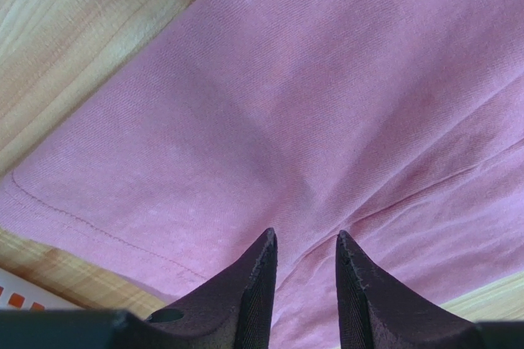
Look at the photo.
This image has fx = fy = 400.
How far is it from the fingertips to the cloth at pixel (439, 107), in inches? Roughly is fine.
3in

